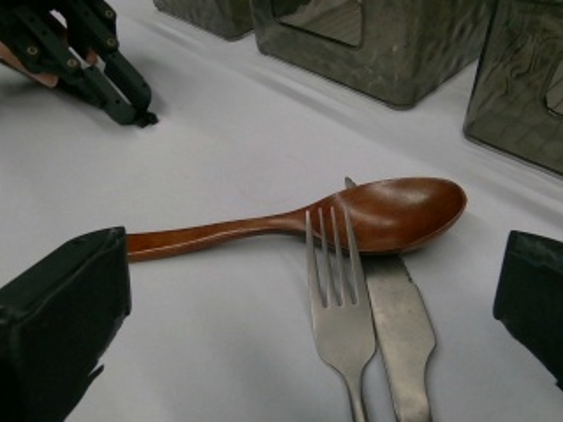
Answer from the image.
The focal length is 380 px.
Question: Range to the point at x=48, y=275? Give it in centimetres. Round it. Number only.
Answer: 6

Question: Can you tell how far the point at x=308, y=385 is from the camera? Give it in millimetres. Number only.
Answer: 138

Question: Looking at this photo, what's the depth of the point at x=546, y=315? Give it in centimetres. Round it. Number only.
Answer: 7

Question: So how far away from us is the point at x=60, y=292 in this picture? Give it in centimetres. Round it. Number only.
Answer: 6

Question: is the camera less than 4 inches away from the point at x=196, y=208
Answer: no

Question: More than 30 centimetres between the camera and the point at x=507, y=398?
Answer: no

